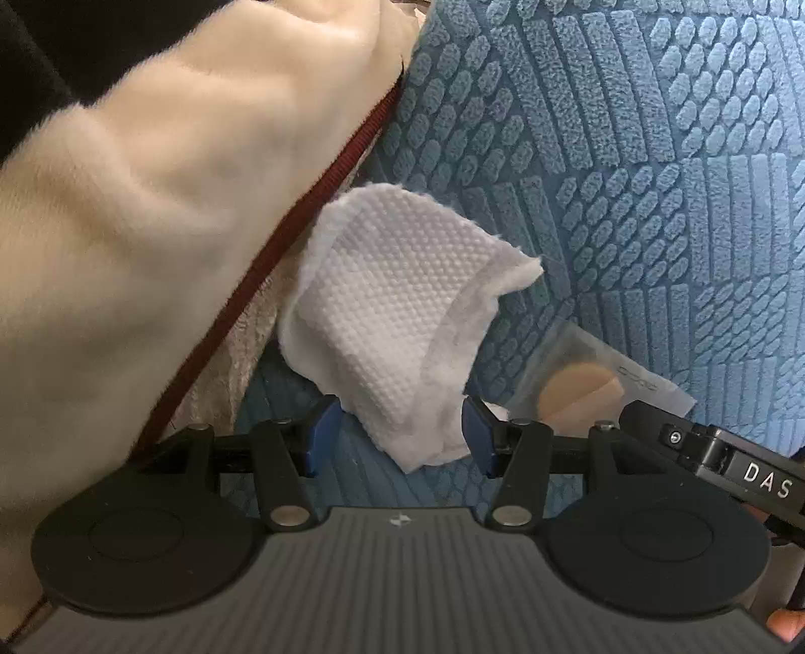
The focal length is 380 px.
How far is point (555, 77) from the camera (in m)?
0.097
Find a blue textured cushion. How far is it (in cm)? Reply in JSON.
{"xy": [629, 176], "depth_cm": 11.2}
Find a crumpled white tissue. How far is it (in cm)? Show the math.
Position in the image: (397, 322)
Edges: (358, 420), (445, 206)
Apparent size = √((445 − 358)² + (420 − 206)²) = 231 px
True size ≈ 9.0 cm
Distance = focal length × true size ÷ apparent size = 380 × 9.0 ÷ 231 = 14.8 cm
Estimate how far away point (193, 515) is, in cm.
5.3
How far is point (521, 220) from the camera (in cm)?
13.6
